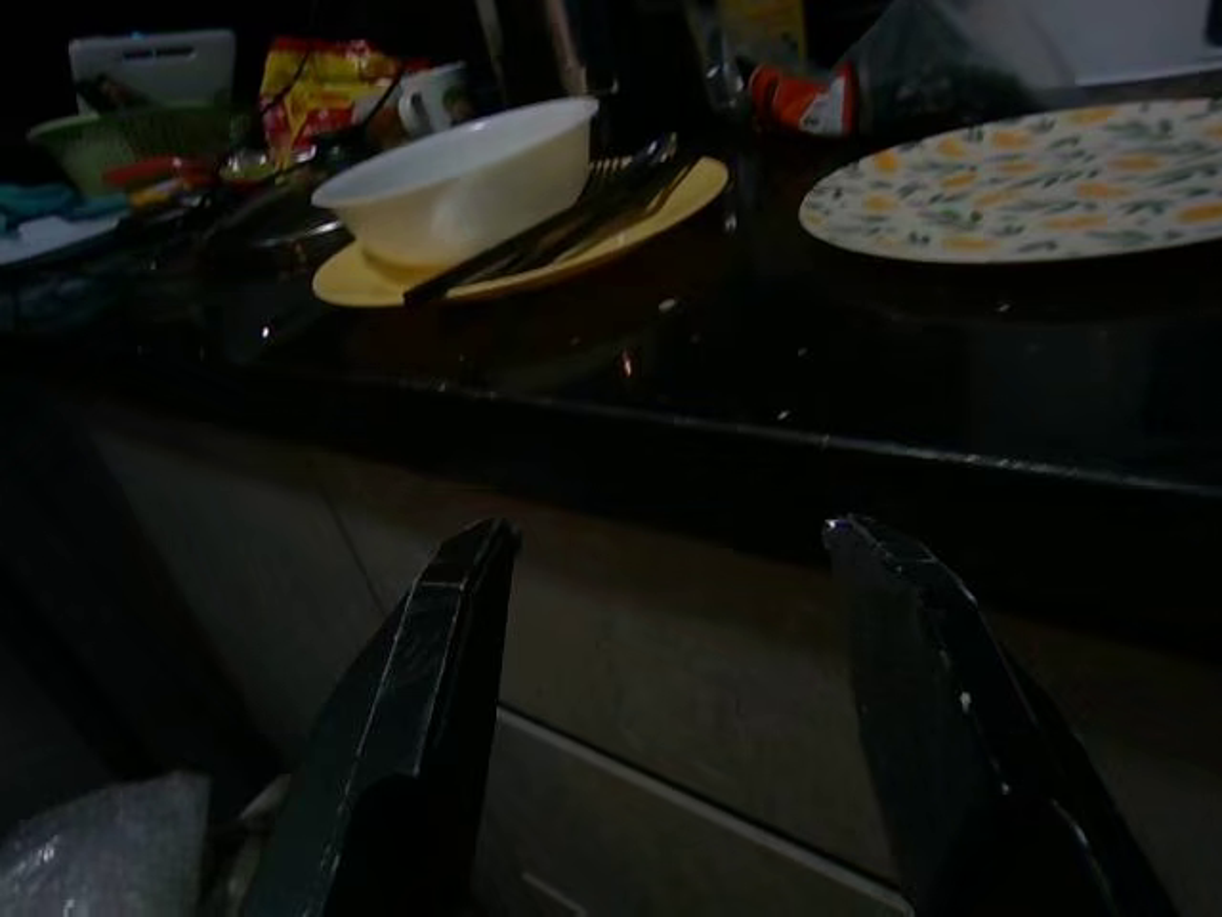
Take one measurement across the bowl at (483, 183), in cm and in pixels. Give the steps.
True size ≈ 12.5 cm
Edges: (352, 232), (589, 145)
Size in pixels = √((589 − 352)² + (232 − 145)²) = 252 px
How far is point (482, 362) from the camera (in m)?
0.291
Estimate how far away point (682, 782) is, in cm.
38.5
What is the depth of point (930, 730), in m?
0.076
